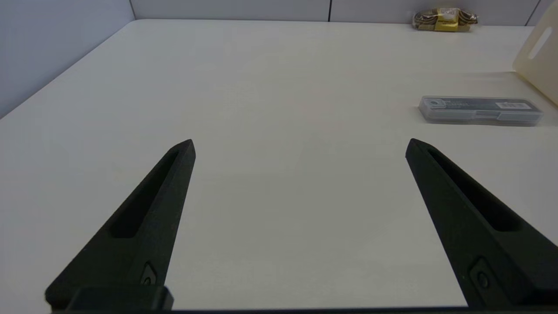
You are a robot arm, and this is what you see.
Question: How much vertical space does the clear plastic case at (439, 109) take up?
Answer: Roughly 0.015 metres.

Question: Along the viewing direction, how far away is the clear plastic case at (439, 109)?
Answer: Roughly 0.310 metres.

